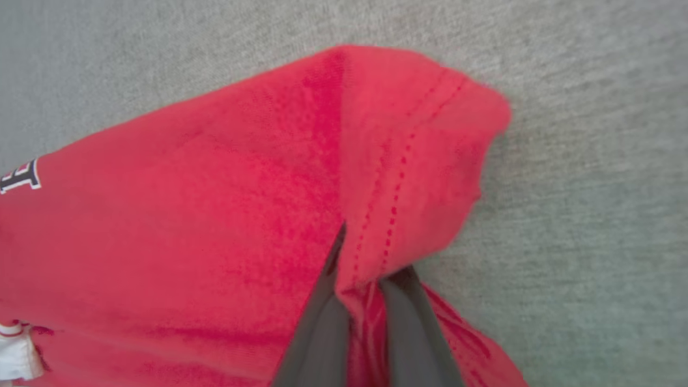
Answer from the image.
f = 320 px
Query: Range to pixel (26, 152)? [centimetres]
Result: approx. 20.0 centimeters
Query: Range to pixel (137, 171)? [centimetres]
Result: approx. 13.8 centimeters
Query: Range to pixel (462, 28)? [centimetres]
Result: approx. 8.0 centimeters
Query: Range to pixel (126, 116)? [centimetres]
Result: approx. 14.5 centimeters
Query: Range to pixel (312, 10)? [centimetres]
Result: approx. 10.0 centimeters
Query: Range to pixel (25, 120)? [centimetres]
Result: approx. 19.9 centimeters
